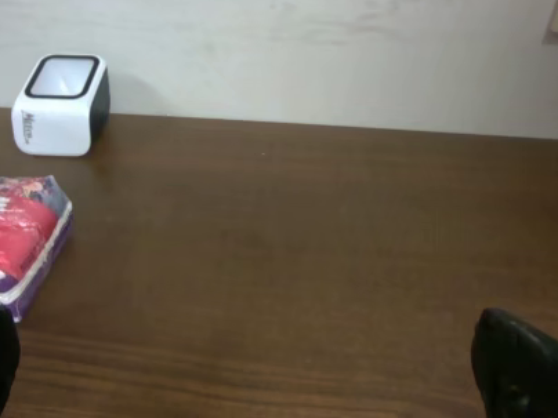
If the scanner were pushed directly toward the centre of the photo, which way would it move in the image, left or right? right
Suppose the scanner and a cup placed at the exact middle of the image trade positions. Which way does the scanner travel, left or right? right
